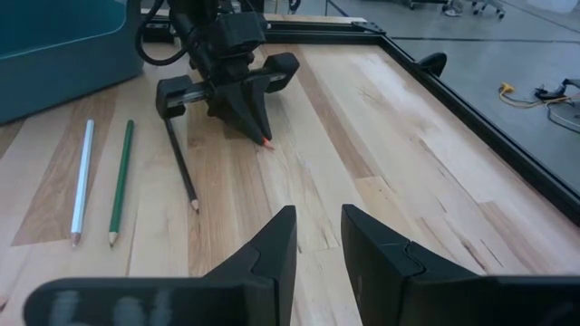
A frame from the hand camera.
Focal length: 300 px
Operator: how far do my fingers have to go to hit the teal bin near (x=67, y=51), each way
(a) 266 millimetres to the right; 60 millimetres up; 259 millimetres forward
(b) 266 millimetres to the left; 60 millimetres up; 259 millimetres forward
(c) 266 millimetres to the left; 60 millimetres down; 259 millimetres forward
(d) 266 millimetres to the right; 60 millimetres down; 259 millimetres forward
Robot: b
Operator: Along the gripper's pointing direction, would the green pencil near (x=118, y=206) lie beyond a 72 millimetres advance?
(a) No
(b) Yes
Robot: b
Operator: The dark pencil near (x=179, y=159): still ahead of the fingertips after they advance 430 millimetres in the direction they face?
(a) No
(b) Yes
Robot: a
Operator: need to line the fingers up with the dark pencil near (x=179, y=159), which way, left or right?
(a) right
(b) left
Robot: b
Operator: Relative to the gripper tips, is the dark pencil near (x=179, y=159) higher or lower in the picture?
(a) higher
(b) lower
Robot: a
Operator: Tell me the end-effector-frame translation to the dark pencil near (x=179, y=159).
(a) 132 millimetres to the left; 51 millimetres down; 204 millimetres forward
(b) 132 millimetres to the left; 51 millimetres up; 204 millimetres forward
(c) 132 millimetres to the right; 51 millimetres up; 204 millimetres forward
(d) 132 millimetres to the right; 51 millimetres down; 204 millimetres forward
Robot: a
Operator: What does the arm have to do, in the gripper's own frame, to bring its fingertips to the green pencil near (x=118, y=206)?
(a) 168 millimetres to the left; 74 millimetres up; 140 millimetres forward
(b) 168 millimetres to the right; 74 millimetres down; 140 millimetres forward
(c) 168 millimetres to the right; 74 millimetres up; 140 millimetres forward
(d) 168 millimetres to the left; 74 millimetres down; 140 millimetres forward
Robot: d
